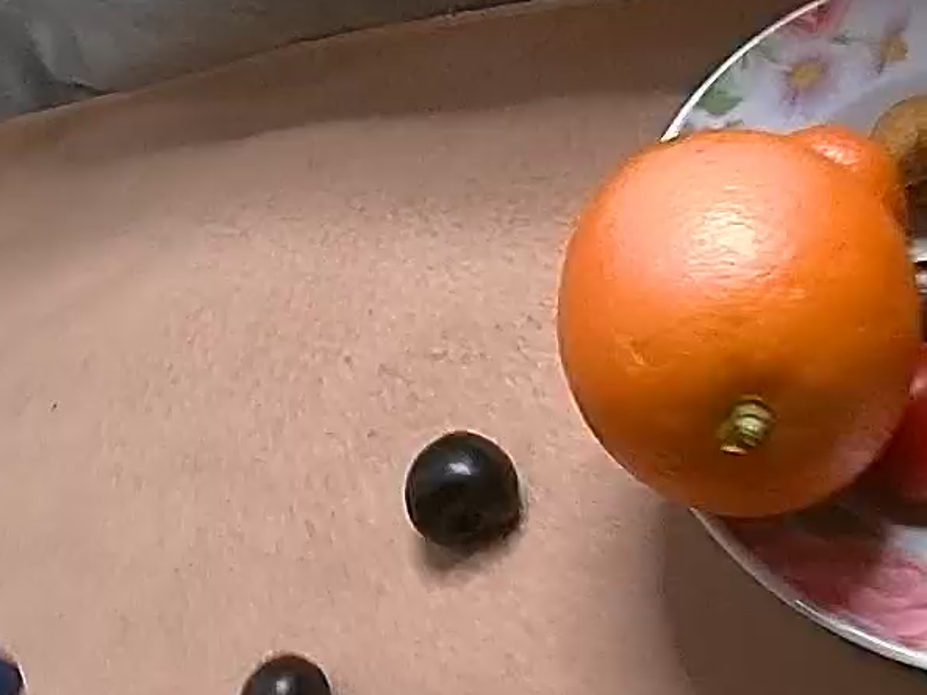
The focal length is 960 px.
To fix the centring error on the blemished orange near x=733, y=294, should the camera be rotated left or right?
Right
Suppose the photo fades out column by column, beginning on the right. Is the blemished orange near x=733, y=294 gone before the middle of the picture?
Yes
